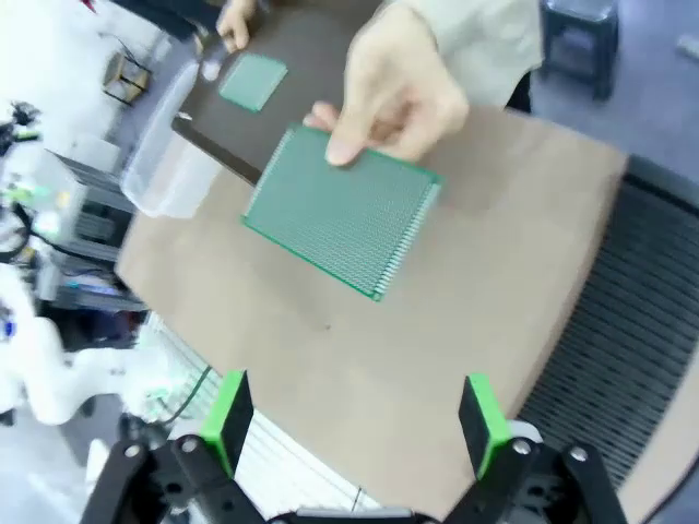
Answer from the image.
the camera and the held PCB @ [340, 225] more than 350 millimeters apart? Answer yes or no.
no
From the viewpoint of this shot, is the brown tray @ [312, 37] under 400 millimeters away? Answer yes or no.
no
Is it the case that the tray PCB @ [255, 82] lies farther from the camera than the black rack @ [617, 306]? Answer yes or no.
yes
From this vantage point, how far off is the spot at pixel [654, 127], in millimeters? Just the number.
1084
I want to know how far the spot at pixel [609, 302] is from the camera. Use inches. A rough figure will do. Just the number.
16
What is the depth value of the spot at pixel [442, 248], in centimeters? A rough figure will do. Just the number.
53
